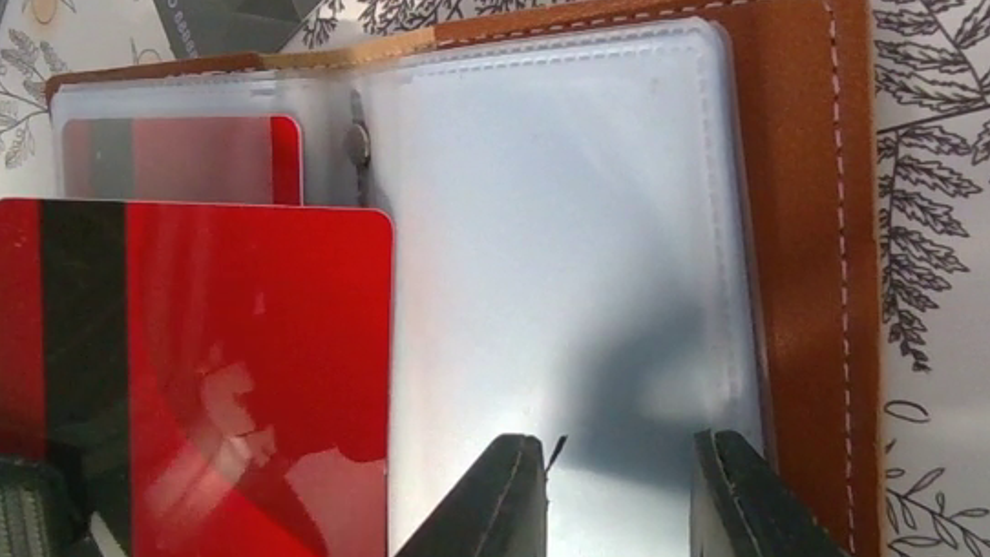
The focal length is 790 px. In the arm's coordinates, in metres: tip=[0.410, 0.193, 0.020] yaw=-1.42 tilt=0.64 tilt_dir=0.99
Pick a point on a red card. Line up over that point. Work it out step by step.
Red card: at (192, 316)
Going straight down, the gripper lands at: (641, 467)
Offset right in the picture ≈ -0.059 m
Offset up in the picture ≈ 0.017 m
Picture right, in the arm's axes = (cos(yaw), sin(yaw)) = (cos(-1.42), sin(-1.42)) = (0.150, -0.989)
Picture up, in the arm's axes = (-sin(yaw), cos(yaw)) = (0.989, 0.150)
Move = offset right × picture right + offset up × picture up = -0.059 × (0.150, -0.989) + 0.017 × (0.989, 0.150) = (0.008, 0.061) m
Target = tip + move = (0.410, 0.193) + (0.008, 0.061) = (0.418, 0.254) m
Distance to move = √(0.008² + 0.061²) = 0.062 m
Already lined up (within 0.02 m)? 0.062 ≥ 0.02, so no
